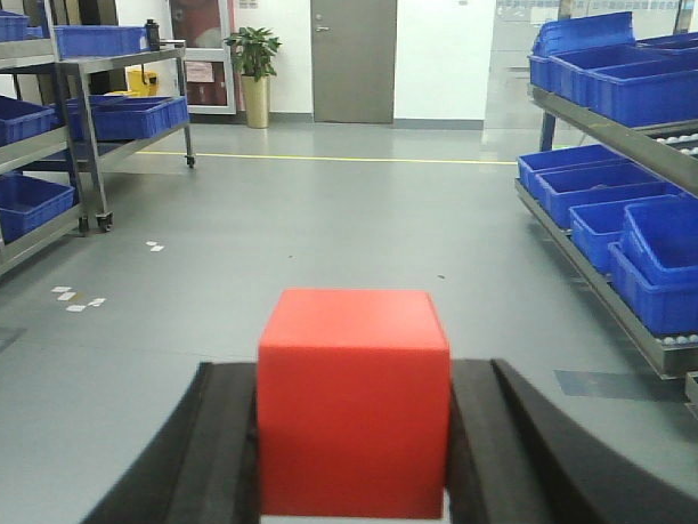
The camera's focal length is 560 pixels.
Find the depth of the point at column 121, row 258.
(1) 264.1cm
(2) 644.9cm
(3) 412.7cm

(1) 264.1cm

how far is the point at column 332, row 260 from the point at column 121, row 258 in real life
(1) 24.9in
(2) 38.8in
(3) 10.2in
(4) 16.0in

(2) 38.8in

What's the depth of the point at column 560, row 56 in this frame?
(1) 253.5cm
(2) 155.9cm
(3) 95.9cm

(1) 253.5cm

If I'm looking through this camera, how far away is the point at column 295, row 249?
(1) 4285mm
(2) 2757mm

(2) 2757mm

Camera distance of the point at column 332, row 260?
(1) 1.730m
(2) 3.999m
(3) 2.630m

(3) 2.630m

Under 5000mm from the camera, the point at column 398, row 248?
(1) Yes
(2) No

(1) Yes

